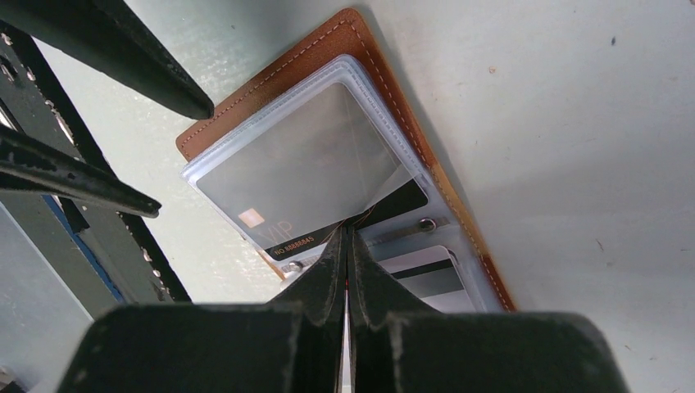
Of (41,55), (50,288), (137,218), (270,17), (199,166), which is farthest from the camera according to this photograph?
(50,288)

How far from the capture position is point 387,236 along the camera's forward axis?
0.467 feet

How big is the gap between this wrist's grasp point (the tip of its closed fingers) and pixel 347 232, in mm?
13

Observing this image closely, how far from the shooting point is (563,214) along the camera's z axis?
0.388 feet

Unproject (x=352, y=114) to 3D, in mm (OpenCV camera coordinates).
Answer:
(0, -27, 114)

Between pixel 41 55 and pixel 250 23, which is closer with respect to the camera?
pixel 250 23

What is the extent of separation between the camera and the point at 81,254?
24.9cm

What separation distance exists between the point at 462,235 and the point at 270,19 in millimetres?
103

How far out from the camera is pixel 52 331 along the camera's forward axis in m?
0.357

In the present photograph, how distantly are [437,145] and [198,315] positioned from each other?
104 millimetres

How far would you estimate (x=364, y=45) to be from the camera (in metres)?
0.112

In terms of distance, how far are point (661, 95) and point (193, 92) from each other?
0.440 ft

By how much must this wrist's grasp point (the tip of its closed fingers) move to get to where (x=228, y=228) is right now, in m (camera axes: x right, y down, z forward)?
(-0.063, 0.000, 0.036)

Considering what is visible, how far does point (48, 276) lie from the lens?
0.291m

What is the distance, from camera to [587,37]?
93 mm

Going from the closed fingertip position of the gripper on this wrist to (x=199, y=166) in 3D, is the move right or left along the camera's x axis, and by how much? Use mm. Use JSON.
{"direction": "left", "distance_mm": 61}

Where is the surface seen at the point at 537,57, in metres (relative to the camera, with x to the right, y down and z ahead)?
(0.053, -0.040, 0.100)

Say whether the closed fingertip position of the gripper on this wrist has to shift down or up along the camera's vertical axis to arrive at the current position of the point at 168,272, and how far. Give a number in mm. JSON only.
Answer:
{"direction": "down", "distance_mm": 33}

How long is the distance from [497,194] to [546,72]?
42 mm

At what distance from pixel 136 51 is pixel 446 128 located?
9.5 centimetres

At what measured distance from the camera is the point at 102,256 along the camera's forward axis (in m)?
0.247

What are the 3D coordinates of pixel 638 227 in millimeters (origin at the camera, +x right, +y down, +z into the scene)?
(92, 10, 111)

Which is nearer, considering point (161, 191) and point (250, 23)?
point (250, 23)

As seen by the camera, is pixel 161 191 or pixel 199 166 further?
pixel 161 191

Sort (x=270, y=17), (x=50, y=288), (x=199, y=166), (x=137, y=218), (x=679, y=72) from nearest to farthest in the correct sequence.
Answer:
(x=679, y=72)
(x=270, y=17)
(x=199, y=166)
(x=137, y=218)
(x=50, y=288)

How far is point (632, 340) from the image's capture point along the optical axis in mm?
132

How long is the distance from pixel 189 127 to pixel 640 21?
15.9cm
